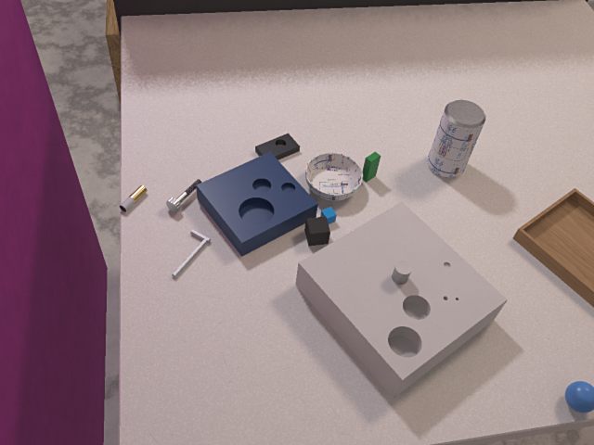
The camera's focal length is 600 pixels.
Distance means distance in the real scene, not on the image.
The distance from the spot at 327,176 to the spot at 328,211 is 3.4 in.
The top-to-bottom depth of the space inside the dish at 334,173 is 0.9 in.
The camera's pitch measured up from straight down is 38°.
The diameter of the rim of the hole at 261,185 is 1.2 in.
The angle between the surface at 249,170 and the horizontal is 0°.
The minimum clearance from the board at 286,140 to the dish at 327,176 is 1.9 in.
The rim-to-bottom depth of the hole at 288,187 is 0.3 in.
